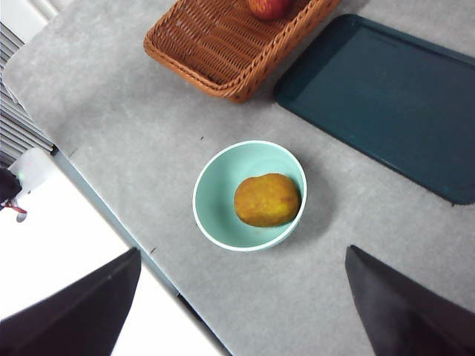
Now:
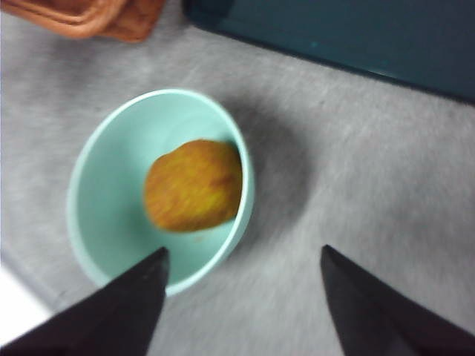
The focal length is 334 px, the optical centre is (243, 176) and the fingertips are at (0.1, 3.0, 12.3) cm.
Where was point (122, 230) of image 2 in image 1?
[214, 214]
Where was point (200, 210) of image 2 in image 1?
[271, 212]
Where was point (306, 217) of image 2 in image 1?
[327, 234]
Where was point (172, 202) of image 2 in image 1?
[255, 203]
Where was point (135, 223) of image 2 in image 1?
[220, 213]
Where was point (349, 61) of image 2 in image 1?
[371, 152]
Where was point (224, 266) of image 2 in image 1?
[270, 251]
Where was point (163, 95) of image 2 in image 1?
[263, 143]
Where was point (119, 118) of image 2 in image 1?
[232, 150]
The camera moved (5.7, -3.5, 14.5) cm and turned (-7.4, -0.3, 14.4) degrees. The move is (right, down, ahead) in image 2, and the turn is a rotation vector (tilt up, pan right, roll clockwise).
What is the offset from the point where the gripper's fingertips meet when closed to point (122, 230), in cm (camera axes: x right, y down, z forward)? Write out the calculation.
Match in image 1: (214, 214)
Lens distortion: small
Corrected for the turn = (214, 214) rotated by (7.4, 0.3, -14.4) degrees = (221, 177)
Shift in x = 221 - 122 = 99 px
Pixels from centre = 221 - 243 = -22 px
Depth = (focal length × move right - pixels from centre × move ahead) / shift = (334 × 5.7 - (-22) × 14.5) / 99 = (1903.8 - (-319)) / 99 = 2222.8 / 99 = 22.5 cm
Right of the camera = (x - centre x) × depth / focal length = (122 - 243) × 22.5 / 334 = -8.2 cm
Down from the camera = (y - centre y) × depth / focal length = (230 - 176) × 22.5 / 334 = 3.6 cm
From the fingertips = (right, down, depth) - fingertips = (-8.2, 3.6, 22.5) - (0.1, 3.0, 12.3) = (-8.3, 0.6, 10.2) cm
Between the fingers? no
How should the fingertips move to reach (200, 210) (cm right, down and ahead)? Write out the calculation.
Match in image 1: (271, 212)
Lens distortion: small
Corrected for the turn = (271, 212) rotated by (7.4, 0.3, -14.4) degrees = (275, 161)
Shift in x = 275 - 200 = 75 px
Pixels from centre = 275 - 243 = 32 px
Depth = (focal length × move right - pixels from centre × move ahead) / shift = (334 × 5.7 - 32 × 14.5) / 75 = (1903.8 - 464) / 75 = 1439.8 / 75 = 19.2 cm
Right of the camera = (x - centre x) × depth / focal length = (200 - 243) × 19.2 / 334 = -2.5 cm
Down from the camera = (y - centre y) × depth / focal length = (210 - 176) × 19.2 / 334 = 2.0 cm
From the fingertips = (right, down, depth) - fingertips = (-2.5, 2.0, 19.2) - (0.1, 3.0, 12.3) = (-2.6, -1.0, 6.9) cm
Between the fingers? no
